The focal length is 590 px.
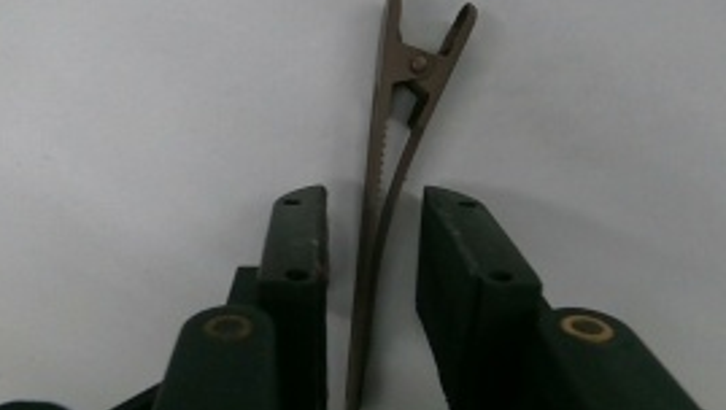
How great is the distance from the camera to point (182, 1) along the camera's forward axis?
10.7 cm

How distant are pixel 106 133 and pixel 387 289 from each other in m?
0.062

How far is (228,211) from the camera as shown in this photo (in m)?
0.111

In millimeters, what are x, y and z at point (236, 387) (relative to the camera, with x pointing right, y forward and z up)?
(-13, 59, -19)

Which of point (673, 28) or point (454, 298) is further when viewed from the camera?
point (673, 28)

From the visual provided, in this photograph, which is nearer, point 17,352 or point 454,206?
point 454,206

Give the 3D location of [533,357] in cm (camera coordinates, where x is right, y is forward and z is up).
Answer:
(2.1, 7.3, -1.9)

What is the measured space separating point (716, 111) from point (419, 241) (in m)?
0.059

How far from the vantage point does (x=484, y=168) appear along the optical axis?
0.112 m

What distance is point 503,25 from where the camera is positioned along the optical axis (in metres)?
0.109

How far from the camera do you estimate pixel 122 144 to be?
11.0cm

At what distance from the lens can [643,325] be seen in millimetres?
115

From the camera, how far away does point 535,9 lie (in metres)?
0.109

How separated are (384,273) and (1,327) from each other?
0.254 ft

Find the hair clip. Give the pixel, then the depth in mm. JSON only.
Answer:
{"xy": [400, 182], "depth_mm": 108}

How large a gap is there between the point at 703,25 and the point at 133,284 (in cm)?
11.7

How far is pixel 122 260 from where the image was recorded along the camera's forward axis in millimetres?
111

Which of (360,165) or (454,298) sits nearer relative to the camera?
(454,298)
